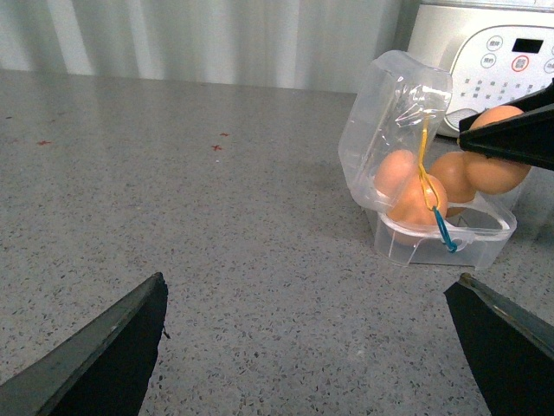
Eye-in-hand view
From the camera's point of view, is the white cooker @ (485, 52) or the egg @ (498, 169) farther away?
Probably the white cooker.
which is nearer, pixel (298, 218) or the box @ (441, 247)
It looks like the box @ (441, 247) is nearer.
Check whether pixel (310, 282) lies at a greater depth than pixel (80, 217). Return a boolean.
False
